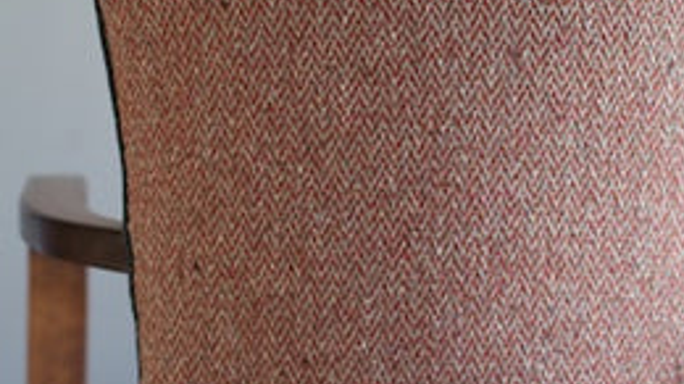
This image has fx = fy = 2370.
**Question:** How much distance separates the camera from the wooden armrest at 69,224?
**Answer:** 1.8 m

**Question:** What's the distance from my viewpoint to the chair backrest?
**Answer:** 1.6 m

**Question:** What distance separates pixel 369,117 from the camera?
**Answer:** 1.6 m

